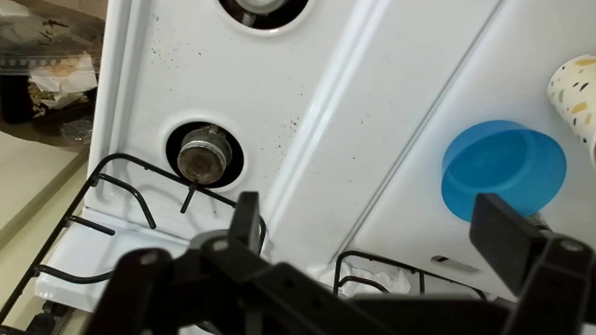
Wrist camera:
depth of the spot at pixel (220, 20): 41.2 cm
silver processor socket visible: No
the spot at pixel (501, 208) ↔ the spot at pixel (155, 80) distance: 40.6 cm
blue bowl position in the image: (505, 160)
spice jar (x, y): Not in this picture
